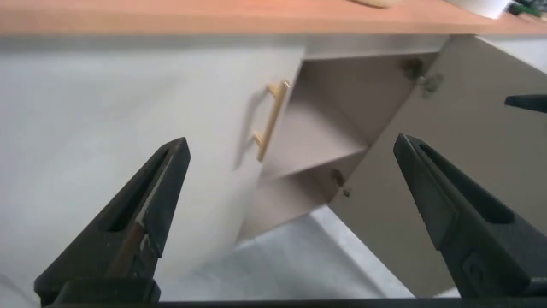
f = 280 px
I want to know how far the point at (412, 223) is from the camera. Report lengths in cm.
Around 73 cm
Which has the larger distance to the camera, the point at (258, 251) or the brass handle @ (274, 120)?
The point at (258, 251)
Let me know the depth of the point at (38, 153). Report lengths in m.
Around 0.24 m
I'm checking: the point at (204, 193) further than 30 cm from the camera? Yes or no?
Yes
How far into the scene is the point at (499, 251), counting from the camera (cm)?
Around 7 cm
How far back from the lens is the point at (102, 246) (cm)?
Around 7 cm
